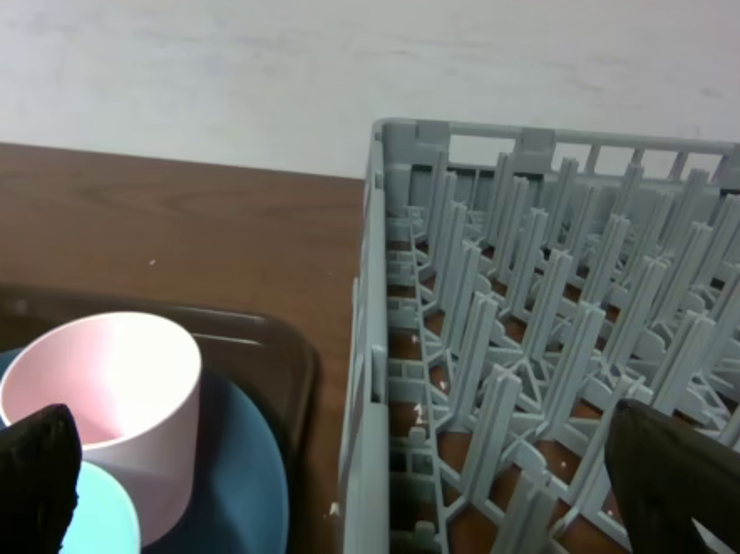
**Before grasping the brown tray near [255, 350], should you move the gripper right?**
Nope

